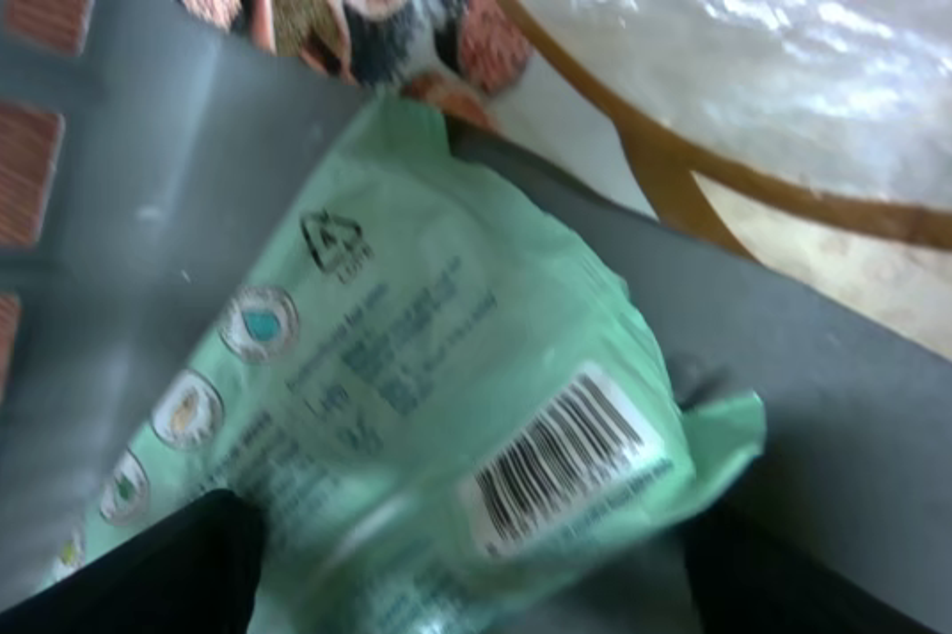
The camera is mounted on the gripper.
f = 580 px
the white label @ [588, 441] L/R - right
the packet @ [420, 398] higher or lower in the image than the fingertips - higher
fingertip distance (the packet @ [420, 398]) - 1 inch
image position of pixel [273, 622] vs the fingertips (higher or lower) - lower
